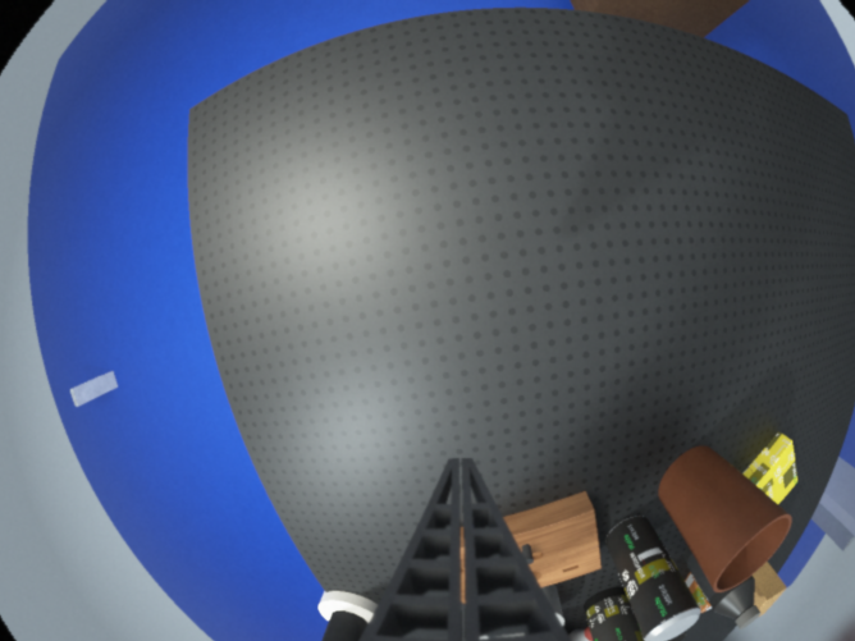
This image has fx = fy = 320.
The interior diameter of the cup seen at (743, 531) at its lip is 0.080 metres.
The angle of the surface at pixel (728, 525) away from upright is 2°.
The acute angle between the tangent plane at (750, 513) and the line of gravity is 2°.
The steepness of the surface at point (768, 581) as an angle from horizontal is 90°.
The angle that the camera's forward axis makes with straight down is 12°.
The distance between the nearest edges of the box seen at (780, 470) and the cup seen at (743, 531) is 0.058 metres.
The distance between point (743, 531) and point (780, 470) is 0.202 metres.
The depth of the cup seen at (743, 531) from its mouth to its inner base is 0.117 metres.
